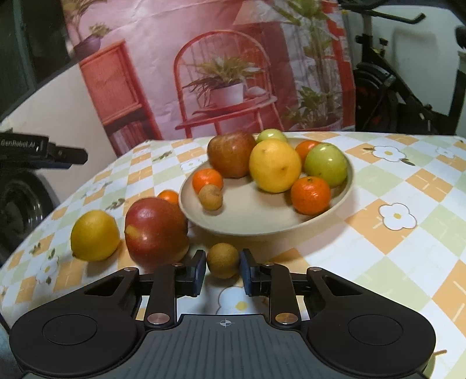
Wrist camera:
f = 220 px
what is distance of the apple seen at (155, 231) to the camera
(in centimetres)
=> 16.9
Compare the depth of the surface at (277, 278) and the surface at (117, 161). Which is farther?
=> surface at (117, 161)
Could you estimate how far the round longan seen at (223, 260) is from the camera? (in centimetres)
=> 13.2
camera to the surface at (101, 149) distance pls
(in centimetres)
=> 106.9
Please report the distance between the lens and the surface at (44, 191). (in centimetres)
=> 95.7
